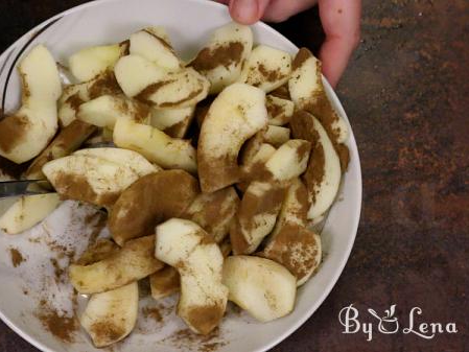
Measured in 3D, the distance from the spot at (195, 22) to the apple slice seen at (31, 110) is 10.6 cm.
The camera's distance to the apple slice seen at (31, 110) comes out to 54.3 cm.
In this image, the depth of the spot at (67, 46) is roughly 56.2 cm.
distance from the spot at (67, 46) to the spot at (20, 4) is roughly 7.6 cm
The spot at (241, 42) lies at roughly 54.1 cm from the camera.
Relative to the camera, the spot at (195, 22) sits at a depth of 55.7 cm.
